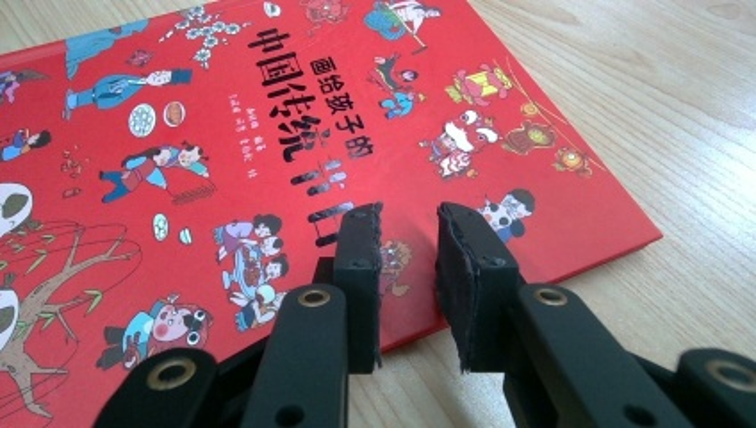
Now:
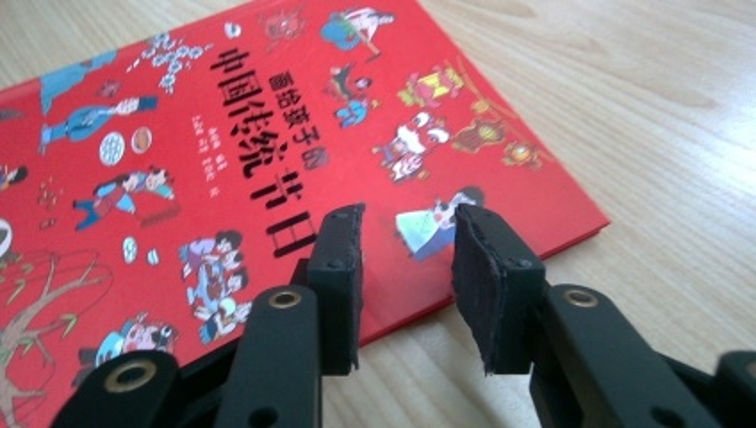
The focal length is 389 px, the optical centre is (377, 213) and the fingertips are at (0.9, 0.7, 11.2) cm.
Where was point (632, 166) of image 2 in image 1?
[678, 182]
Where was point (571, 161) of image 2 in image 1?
[617, 172]
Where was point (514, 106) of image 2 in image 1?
[562, 112]
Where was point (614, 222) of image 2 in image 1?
[663, 236]
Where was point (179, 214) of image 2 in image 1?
[214, 194]
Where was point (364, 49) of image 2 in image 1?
[410, 40]
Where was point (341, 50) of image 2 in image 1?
[386, 40]
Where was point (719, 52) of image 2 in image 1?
out of view
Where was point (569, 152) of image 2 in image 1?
[615, 163]
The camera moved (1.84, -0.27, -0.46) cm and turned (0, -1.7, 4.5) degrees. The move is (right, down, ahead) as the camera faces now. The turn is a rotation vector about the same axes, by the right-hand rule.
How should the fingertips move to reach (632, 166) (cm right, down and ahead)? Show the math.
In image 1: (678, 182)
Lens distortion: small
Corrected for the turn = (678, 182) rotated by (0, 1.7, -4.5) degrees = (693, 157)
Shift in x = 693 - 632 = 61 px
Pixels from centre = 693 - 377 = 316 px
Depth = (focal length * move right - pixels from centre * move ahead) / shift = (389 * 1.84 - 316 * (-0.46)) / 61 = (715.76 - (-145.36)) / 61 = 861.12 / 61 = 14.1 cm
Right of the camera = (x - centre x) * depth / focal length = (632 - 377) * 14.1 / 389 = 9.2 cm
Down from the camera = (y - centre y) * depth / focal length = (166 - 213) * 14.1 / 389 = -1.7 cm
Offset = (right, down, depth) - fingertips = (9.2, -1.7, 14.1) - (0.9, 0.7, 11.2) = (8.3, -2.4, 2.9) cm
Is that point where the fingertips would close? no
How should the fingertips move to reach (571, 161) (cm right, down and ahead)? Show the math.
In image 1: (617, 172)
Lens distortion: small
Corrected for the turn = (617, 172) rotated by (0, 1.7, -4.5) degrees = (629, 152)
Shift in x = 629 - 571 = 58 px
Pixels from centre = 629 - 377 = 252 px
Depth = (focal length * move right - pixels from centre * move ahead) / shift = (389 * 1.84 - 252 * (-0.46)) / 58 = (715.76 - (-115.92)) / 58 = 831.68 / 58 = 14.3 cm
Right of the camera = (x - centre x) * depth / focal length = (571 - 377) * 14.3 / 389 = 7.1 cm
Down from the camera = (y - centre y) * depth / focal length = (161 - 213) * 14.3 / 389 = -1.9 cm
Offset = (right, down, depth) - fingertips = (7.1, -1.9, 14.3) - (0.9, 0.7, 11.2) = (6.2, -2.6, 3.1) cm
Is that point where the fingertips would close? no
